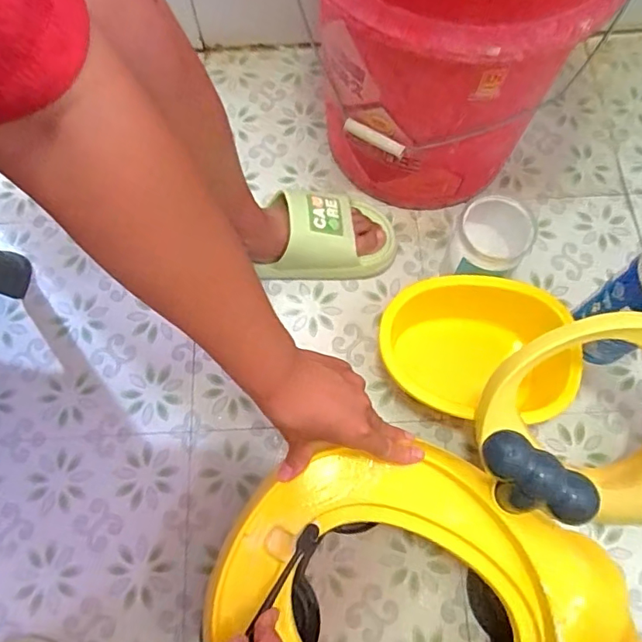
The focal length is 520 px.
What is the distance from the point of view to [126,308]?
2.235 feet

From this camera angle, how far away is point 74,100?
0.692ft

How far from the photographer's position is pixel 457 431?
61.2 centimetres

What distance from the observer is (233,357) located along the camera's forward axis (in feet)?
1.09

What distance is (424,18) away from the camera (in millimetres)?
435

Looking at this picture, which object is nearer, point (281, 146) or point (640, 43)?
point (281, 146)

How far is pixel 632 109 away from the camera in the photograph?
0.77m

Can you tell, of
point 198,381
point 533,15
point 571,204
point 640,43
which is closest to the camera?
point 533,15

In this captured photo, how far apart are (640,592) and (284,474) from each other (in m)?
0.43

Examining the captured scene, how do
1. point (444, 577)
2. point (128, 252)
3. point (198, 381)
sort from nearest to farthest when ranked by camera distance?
point (128, 252) → point (444, 577) → point (198, 381)

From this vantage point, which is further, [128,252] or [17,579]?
[17,579]

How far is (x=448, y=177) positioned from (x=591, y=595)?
469 mm

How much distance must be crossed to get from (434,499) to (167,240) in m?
0.32

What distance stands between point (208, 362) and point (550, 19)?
0.50 m

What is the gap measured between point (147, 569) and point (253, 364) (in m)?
0.37

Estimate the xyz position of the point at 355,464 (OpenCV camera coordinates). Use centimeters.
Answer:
(3.0, 12.5, 45.4)

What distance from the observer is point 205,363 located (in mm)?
648

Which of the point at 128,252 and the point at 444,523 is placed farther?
the point at 444,523

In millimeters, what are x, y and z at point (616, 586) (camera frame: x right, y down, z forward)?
(234, 211, 411)

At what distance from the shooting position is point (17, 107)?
0.20 meters

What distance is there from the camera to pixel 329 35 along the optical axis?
535 millimetres

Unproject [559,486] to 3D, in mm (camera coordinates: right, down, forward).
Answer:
(176, 122, 382)

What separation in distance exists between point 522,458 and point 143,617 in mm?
440
